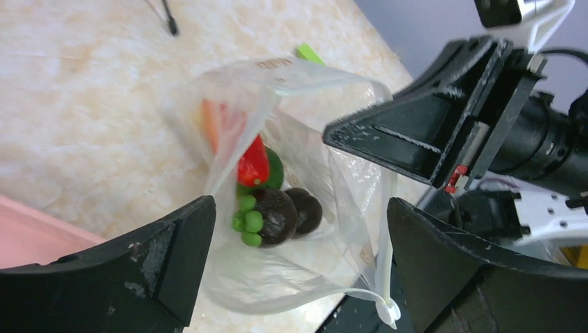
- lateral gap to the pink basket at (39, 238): left by 255 millimetres
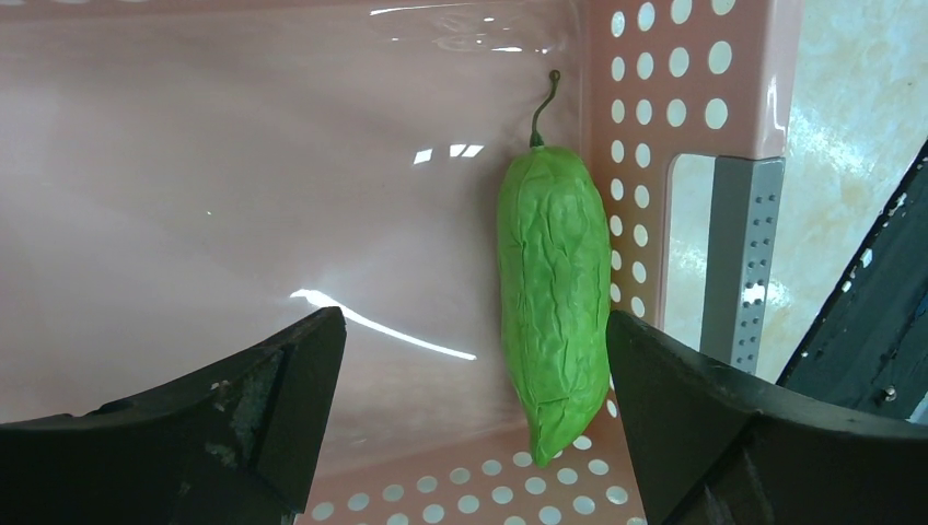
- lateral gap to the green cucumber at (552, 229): right by 27 millimetres
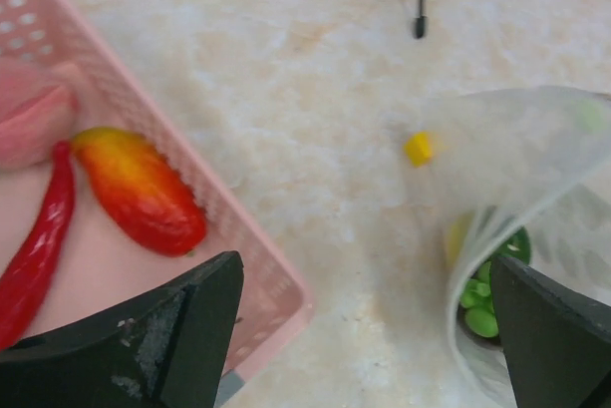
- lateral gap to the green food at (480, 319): right by 83 millimetres
